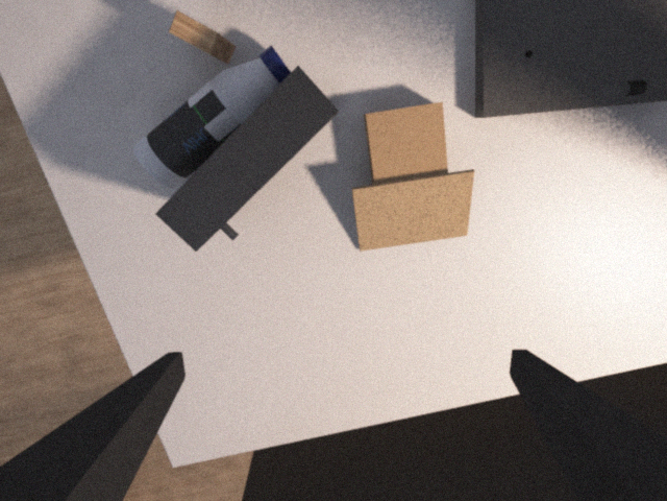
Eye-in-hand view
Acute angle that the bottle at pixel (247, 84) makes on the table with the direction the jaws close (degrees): 36
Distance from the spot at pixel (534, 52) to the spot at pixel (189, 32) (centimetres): 27.4
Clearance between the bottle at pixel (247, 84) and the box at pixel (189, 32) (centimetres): 0.7
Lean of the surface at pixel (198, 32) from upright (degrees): 90
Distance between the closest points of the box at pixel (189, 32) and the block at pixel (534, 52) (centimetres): 20.6
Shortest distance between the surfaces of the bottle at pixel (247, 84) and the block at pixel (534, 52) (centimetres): 15.7
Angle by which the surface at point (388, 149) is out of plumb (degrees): 90
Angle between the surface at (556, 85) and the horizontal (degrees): 0
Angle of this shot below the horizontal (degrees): 73
